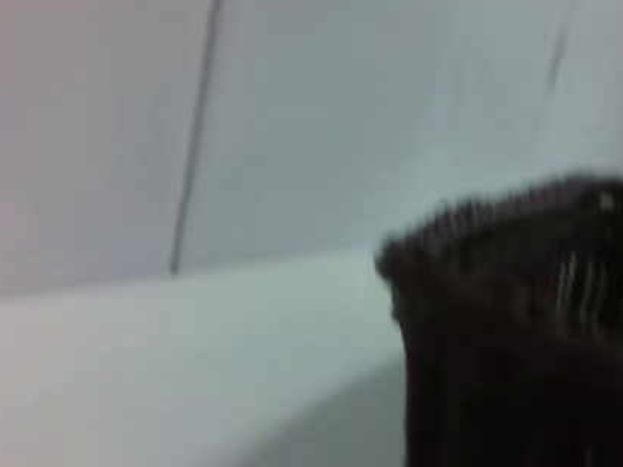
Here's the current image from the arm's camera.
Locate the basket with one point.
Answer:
622,395
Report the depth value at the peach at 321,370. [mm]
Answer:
Peach not found
